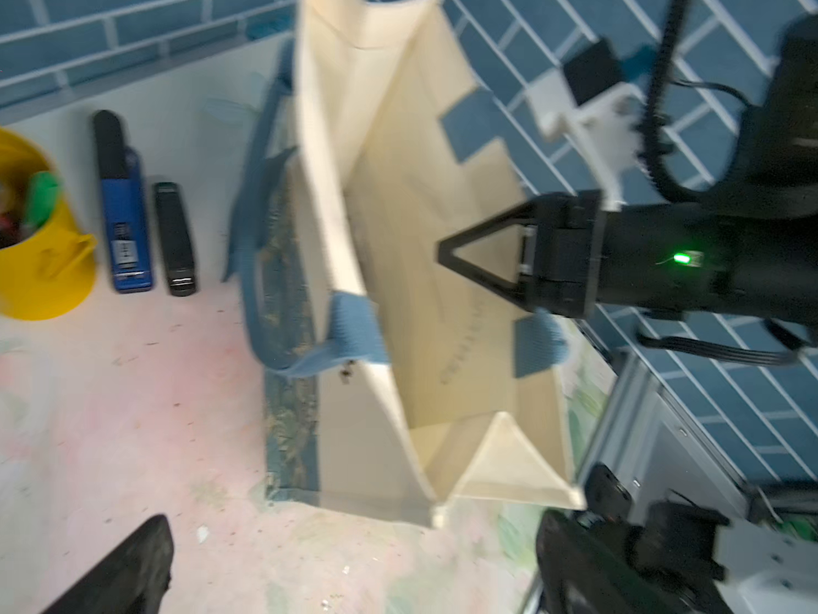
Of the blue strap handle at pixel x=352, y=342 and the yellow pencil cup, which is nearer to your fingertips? blue strap handle
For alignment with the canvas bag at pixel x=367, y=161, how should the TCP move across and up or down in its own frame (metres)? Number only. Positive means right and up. 0.013, 0.044
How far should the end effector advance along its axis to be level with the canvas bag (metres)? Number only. 0.320
